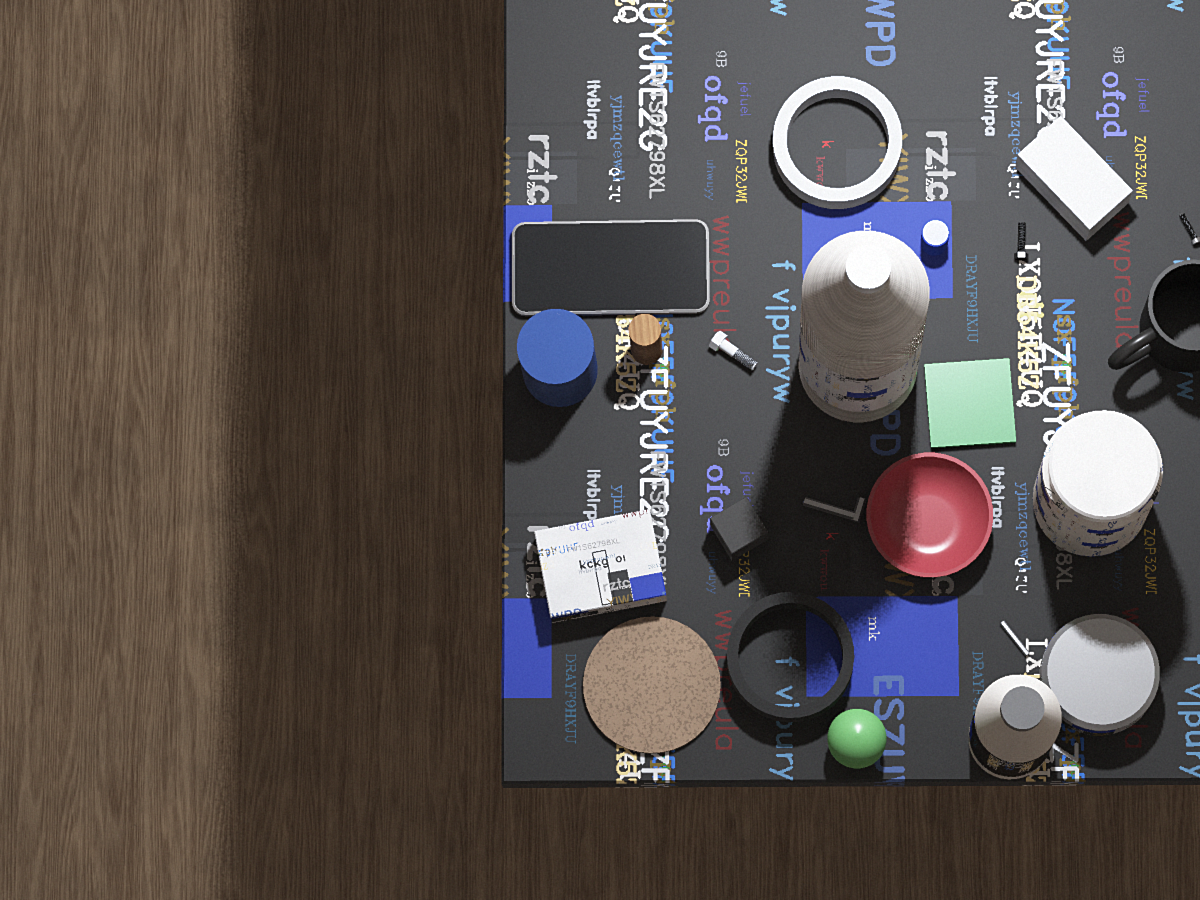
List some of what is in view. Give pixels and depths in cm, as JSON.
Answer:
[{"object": "bolt", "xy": [731, 350], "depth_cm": 332.0}, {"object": "can", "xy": [1101, 673], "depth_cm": 324.0}]

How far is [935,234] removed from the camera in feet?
10.861

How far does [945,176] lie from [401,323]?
2.847ft

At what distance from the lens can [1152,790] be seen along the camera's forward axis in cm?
399.0

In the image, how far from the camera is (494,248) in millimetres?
4105

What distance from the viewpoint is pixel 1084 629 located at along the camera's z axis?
3.246 metres

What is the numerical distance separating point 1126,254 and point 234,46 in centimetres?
111.6

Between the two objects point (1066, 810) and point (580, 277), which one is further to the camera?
point (1066, 810)

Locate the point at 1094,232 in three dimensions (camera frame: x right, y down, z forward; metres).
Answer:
(0.366, -0.161, 3.333)

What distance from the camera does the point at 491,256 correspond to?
4.104 m

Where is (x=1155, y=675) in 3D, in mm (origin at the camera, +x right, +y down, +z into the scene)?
(399, 162, 3239)

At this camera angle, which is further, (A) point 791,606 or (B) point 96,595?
(B) point 96,595

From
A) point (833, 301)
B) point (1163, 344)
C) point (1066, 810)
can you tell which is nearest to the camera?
point (833, 301)

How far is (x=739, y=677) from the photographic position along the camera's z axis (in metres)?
3.259

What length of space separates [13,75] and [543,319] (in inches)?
41.61

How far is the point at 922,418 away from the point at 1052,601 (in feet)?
0.542

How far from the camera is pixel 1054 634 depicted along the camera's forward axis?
10.767 feet

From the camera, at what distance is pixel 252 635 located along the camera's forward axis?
4044mm
